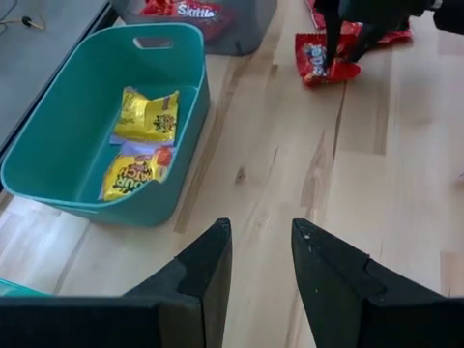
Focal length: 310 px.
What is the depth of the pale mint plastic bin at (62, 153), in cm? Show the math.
Real span ≈ 15.6 cm
Edge pixels: (47, 91), (197, 141)
Span in the image = √((197 − 47)² + (141 − 91)²) = 158 px
Distance = focal length × real span / span in the image = 310 × 15.6 / 158 = 30.6 cm
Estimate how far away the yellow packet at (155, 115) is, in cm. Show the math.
Real span ≈ 5.9 cm
Edge pixels: (121, 114), (176, 117)
Span in the image = √((176 − 121)² + (117 − 114)²) = 55 px
Distance = focal length × real span / span in the image = 310 × 5.9 / 55 = 33.3 cm
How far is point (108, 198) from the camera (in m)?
0.297
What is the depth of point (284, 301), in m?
0.242
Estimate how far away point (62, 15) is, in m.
2.285
